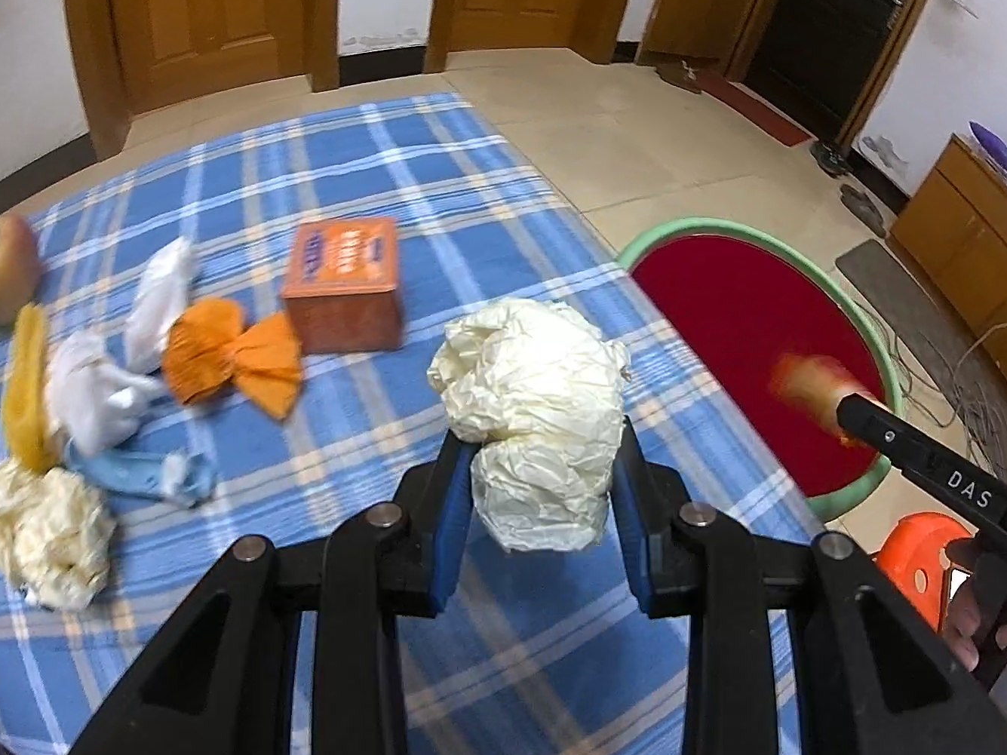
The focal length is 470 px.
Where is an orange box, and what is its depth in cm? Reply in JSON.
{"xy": [341, 295], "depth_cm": 17.2}
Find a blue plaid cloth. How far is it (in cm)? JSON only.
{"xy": [542, 679], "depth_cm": 12.9}
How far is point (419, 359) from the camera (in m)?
0.210
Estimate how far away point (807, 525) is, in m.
0.187
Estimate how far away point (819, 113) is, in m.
2.159
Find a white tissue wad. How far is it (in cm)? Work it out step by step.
Pixel: (525, 376)
Edge pixels: (448, 418), (620, 433)
Apparent size = √((620 − 448)² + (433 − 418)²) = 173 px
Actual size ≈ 4.0 cm
Depth = focal length × actual size / apparent size = 470 × 4.0 / 173 = 10.9 cm
